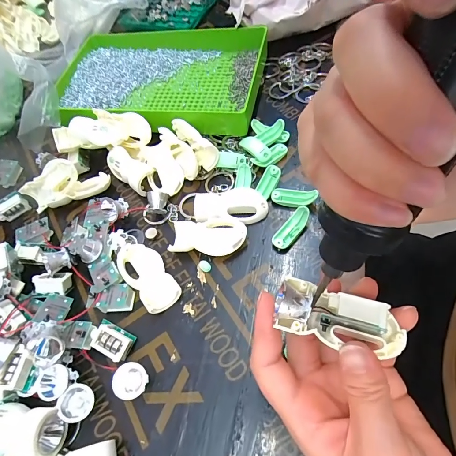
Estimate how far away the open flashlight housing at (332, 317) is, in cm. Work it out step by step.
Edges: (274, 303), (407, 340)
Actual size: about 7.3 cm
Apparent size = sqrt((407 - 274)^2 + (340 - 303)^2) = 138 px
Focal length: about 320 px
Depth = focal length * actual size / apparent size = 320 * 7.3 / 138 = 16.9 cm
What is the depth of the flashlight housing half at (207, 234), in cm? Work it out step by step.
Edges: (168, 246), (245, 239)
Actual size: about 6.8 cm
Apparent size = sqrt((245 - 168)^2 + (246 - 239)^2) = 77 px
Depth = focal length * actual size / apparent size = 320 * 6.8 / 77 = 28.3 cm
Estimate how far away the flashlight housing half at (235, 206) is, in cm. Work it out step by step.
Edges: (193, 206), (268, 206)
Actual size: about 6.8 cm
Apparent size = 268 - 193 = 75 px
Depth = focal length * actual size / apparent size = 320 * 6.8 / 75 = 29.0 cm
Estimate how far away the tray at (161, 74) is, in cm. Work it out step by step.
Edges: (57, 82), (261, 82)
Actual size: about 24.1 cm
Apparent size = 261 - 57 = 204 px
Depth = focal length * actual size / apparent size = 320 * 24.1 / 204 = 37.8 cm
